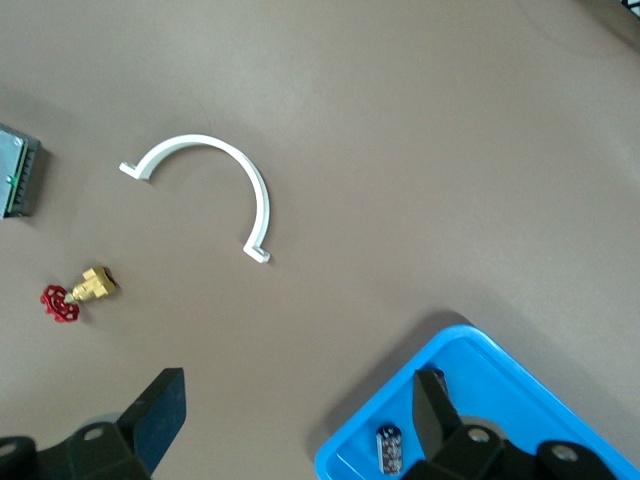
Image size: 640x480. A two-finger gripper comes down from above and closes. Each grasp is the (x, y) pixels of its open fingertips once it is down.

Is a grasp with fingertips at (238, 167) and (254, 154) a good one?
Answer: Yes

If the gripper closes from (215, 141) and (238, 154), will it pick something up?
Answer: No

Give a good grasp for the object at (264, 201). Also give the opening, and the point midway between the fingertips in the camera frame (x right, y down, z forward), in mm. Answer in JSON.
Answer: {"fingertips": [[228, 162], [241, 140]], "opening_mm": 30, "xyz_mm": [-101, -106, 444]}

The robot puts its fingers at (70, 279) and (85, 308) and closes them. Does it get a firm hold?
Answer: Yes

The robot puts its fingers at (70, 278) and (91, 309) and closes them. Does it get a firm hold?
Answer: Yes

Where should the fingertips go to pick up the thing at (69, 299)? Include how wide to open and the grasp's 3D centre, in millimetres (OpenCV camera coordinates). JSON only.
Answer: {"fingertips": [[80, 276], [98, 304]], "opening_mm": 42, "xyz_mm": [-294, 58, 484]}

